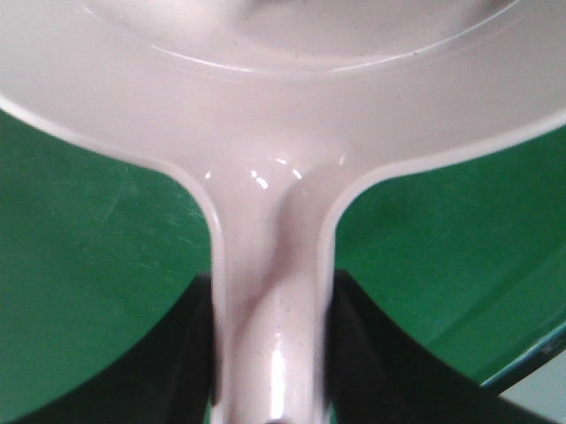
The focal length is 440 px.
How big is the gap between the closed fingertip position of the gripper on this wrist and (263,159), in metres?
0.040

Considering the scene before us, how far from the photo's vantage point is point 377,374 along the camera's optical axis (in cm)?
7.1

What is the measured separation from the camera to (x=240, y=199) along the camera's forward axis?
0.116 m

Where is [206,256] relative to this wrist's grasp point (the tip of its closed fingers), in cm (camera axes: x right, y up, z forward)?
(-3.2, -0.2, 10.0)

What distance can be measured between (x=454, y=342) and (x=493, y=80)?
0.156m

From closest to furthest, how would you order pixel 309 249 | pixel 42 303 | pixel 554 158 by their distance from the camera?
pixel 309 249, pixel 554 158, pixel 42 303

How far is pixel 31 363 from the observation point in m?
0.296

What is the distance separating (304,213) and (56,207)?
0.524 ft

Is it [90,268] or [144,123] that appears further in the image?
[90,268]

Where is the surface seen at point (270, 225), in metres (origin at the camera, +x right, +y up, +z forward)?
(0.000, -0.008, 0.112)

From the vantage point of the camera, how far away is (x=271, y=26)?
14.1 cm

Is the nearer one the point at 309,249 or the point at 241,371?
the point at 241,371

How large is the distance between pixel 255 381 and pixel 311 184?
59 millimetres

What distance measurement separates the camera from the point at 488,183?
180mm

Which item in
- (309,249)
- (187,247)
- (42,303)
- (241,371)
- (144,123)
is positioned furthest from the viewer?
(42,303)

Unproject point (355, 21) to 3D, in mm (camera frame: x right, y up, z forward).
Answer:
(27, 54, 138)

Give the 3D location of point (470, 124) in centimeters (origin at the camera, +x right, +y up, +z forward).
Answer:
(5.4, 1.8, 11.7)

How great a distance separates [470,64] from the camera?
12.8 centimetres

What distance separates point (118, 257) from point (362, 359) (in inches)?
7.20

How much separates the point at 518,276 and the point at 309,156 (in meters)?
0.138

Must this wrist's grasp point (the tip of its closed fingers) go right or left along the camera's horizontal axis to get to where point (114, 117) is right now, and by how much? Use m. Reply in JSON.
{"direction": "left", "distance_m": 0.045}

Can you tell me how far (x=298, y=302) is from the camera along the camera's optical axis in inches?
3.79

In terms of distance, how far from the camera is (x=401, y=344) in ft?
0.263

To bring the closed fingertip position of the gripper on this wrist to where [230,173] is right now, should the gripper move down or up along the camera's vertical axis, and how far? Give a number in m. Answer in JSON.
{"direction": "up", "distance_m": 0.036}

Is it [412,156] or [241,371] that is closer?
[241,371]

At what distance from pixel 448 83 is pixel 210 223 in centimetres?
8.0

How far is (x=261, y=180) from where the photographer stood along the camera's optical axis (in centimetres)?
11.9
